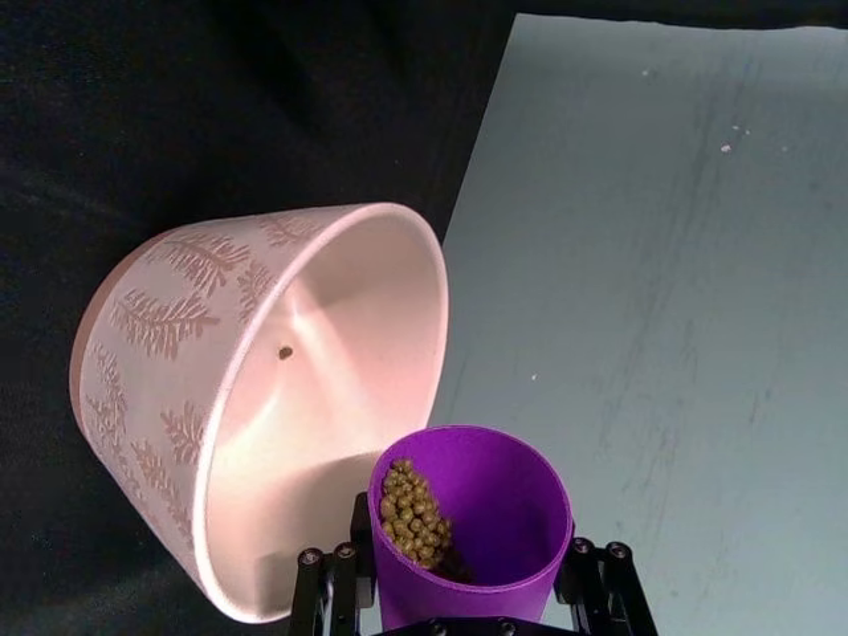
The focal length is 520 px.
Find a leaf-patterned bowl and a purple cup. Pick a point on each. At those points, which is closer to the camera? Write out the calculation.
Leaf-patterned bowl: at (221, 330), depth ≈ 11.5 cm
Purple cup: at (501, 496), depth ≈ 15.8 cm
Depths: 11.5 < 15.8
Closer to the camera: leaf-patterned bowl
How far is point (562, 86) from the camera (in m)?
0.694
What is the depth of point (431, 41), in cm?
30.2
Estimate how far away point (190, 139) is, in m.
0.182
